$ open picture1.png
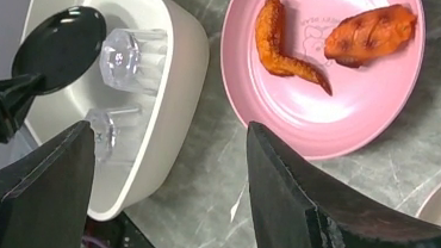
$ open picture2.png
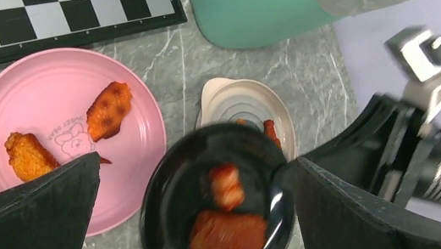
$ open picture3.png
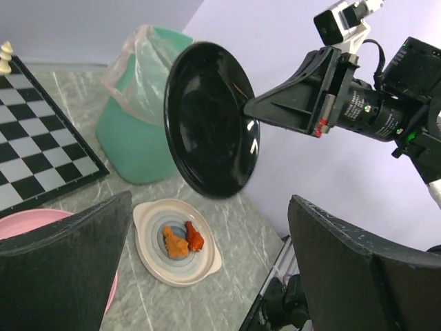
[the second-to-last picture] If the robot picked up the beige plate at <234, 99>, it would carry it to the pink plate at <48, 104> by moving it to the left in the frame.
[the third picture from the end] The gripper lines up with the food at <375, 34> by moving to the right.
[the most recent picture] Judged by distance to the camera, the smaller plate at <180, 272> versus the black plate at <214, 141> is farther.
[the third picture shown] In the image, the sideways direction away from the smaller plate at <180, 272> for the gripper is right.
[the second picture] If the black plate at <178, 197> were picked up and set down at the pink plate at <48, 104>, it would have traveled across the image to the left.
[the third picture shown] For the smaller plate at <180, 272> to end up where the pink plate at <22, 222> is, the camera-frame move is 214 mm left, 126 mm up and 134 mm back.
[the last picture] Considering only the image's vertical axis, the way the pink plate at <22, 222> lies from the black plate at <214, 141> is down.
